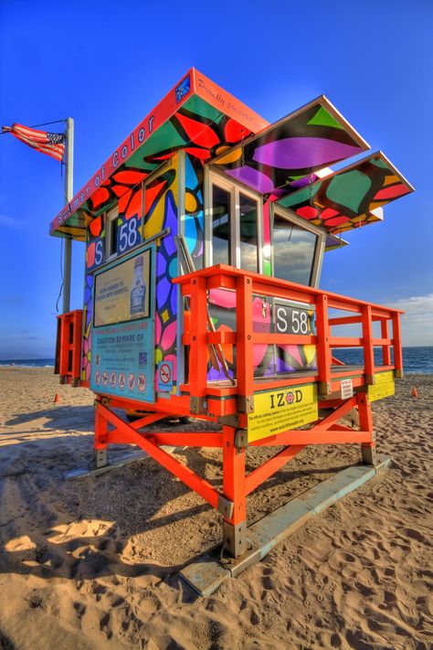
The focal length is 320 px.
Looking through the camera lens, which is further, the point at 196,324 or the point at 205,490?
the point at 205,490

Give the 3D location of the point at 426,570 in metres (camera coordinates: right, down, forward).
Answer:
(1.75, 2.05, 2.67)

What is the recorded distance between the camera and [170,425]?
25.3 ft

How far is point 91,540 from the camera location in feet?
10.4

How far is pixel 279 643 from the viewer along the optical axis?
2.02 m

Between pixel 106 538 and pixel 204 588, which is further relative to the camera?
pixel 106 538

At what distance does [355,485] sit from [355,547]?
4.25 feet

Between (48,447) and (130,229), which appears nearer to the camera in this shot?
(130,229)

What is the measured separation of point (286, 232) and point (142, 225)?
260cm

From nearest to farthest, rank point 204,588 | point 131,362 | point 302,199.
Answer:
1. point 204,588
2. point 131,362
3. point 302,199

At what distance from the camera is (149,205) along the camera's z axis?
4023mm

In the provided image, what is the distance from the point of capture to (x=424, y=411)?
8.96 m

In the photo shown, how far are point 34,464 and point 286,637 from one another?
4.35 m

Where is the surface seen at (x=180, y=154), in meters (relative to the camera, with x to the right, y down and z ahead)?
(-0.40, -1.87, 3.50)

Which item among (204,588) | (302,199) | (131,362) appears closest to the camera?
(204,588)

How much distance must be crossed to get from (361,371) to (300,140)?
2898mm

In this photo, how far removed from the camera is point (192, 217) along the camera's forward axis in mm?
3635

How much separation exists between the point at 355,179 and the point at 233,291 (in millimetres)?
2335

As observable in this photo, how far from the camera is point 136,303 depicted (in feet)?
12.6

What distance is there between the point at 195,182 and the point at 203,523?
3830 millimetres

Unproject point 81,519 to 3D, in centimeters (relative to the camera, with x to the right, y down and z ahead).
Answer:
(-149, 215, 354)

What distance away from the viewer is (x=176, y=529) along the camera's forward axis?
3.38m

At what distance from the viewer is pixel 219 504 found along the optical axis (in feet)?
9.04
